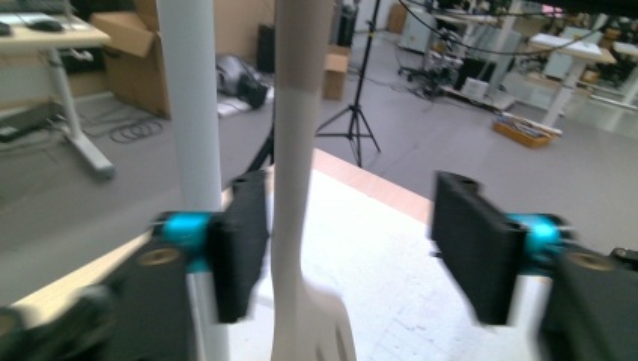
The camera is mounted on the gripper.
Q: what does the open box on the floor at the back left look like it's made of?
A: it looks like brown cardboard.
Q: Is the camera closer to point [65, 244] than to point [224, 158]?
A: Yes
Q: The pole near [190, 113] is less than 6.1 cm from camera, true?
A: No
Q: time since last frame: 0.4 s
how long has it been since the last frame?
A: 0.4 seconds
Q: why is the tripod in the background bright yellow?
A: it isn't yellow, it's black.
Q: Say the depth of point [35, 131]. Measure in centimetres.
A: Maybe 176 cm.
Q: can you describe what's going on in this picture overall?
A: it's a view from a gripper, with blurry black and teal parts on both sides, over a table with a white surface. a pale, smooth upright object stands close to the camera between them. behind it is a cluttered room with a grey floor, desks, cables and boxes.
